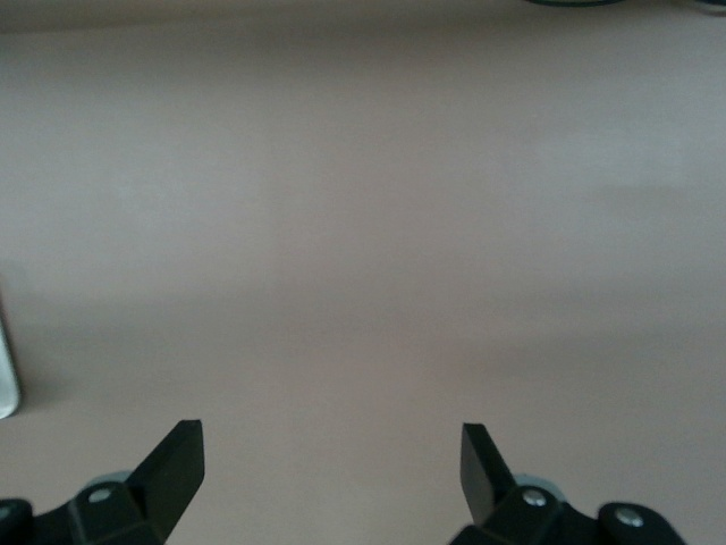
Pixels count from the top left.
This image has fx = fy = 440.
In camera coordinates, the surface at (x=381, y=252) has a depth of 59 cm.
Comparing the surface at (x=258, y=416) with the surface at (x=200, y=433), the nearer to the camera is the surface at (x=200, y=433).
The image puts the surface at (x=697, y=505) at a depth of 63 cm.
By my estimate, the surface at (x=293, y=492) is 63 cm from the camera.
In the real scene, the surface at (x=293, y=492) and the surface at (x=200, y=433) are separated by 55 cm, point to point.
